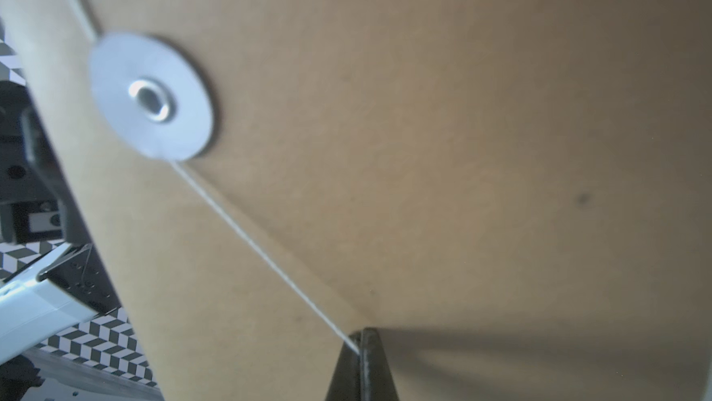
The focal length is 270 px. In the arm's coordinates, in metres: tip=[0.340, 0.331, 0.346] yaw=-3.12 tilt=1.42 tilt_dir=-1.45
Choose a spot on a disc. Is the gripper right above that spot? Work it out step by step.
Disc: at (151, 97)
Where the gripper would land: (355, 343)
Error right in the image: about -0.001 m
Error up in the image: about 0.017 m
Image right, in the arm's axes = (cos(yaw), sin(yaw)) = (cos(-3.12), sin(-3.12)) = (-1.000, -0.022)
Image up, in the arm's axes = (-sin(yaw), cos(yaw)) = (0.022, -1.000)
Move = error right * image right + error up * image up = -0.001 * (-1.000, -0.022) + 0.017 * (0.022, -1.000) = (0.001, -0.017) m
Target = tip + move = (0.340, 0.331) + (0.001, -0.017) = (0.341, 0.314) m
Length of the move = sqrt(0.001^2 + (-0.017)^2) = 0.017 m
Lined up (within 0.02 m)? 0.017 < 0.02, so yes
